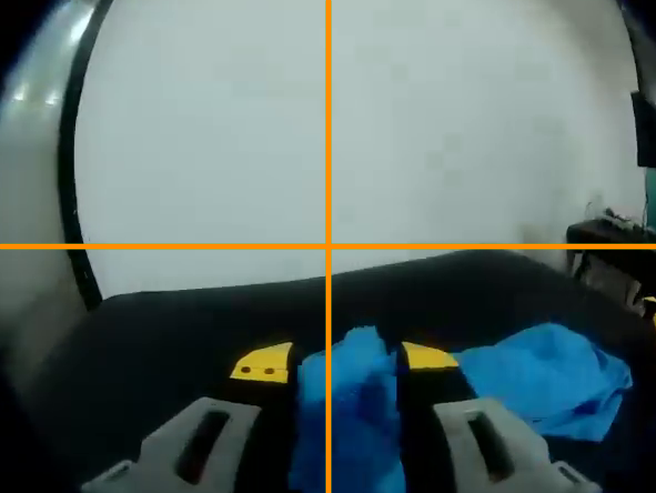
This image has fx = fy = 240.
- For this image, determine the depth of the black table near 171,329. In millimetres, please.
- It's about 344 mm away.
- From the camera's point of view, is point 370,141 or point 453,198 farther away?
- I'd go with point 453,198.
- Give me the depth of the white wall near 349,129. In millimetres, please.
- 462 mm or so.
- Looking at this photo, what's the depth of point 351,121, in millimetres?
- 456 mm or so.
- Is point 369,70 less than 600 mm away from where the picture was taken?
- yep
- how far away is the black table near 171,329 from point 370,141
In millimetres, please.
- Somewhere around 556 mm.
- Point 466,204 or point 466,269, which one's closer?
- The closer one is point 466,269.
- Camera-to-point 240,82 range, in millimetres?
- Roughly 389 mm.
